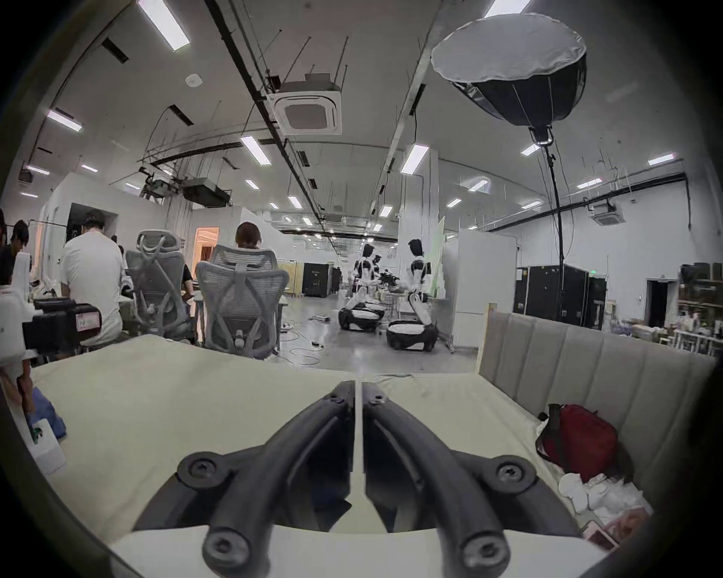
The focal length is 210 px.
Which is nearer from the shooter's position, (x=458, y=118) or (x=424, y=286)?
(x=424, y=286)

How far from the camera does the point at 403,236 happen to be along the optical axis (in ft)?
18.944

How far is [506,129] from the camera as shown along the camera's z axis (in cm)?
344.4

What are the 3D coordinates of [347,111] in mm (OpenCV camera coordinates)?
(-338, -4204, 3911)

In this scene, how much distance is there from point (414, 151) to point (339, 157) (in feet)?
11.271

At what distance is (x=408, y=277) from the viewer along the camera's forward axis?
9.336 ft

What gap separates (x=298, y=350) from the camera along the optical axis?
2423 mm

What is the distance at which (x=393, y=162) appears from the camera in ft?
18.889

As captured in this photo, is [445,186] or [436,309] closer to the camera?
[436,309]

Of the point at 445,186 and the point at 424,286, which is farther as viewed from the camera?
the point at 445,186

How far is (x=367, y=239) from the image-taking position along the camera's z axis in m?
7.434

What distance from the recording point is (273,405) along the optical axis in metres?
0.606

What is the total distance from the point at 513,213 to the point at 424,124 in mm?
4584

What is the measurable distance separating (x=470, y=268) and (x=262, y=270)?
2.684m

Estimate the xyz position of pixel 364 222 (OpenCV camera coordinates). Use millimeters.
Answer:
(98, -2535, 7875)

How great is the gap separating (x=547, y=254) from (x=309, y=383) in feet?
23.751

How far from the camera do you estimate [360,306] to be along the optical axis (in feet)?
13.420

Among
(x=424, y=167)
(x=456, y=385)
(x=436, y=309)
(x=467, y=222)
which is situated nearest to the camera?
(x=456, y=385)

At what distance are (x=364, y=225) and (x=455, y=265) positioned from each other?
5416 millimetres

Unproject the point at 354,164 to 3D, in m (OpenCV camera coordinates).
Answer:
(-0.220, -4.021, 6.164)

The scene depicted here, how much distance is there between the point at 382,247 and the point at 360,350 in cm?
546.9

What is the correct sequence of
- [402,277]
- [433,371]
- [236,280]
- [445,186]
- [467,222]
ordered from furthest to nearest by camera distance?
1. [467,222]
2. [445,186]
3. [402,277]
4. [433,371]
5. [236,280]

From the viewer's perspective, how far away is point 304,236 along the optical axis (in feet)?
25.217
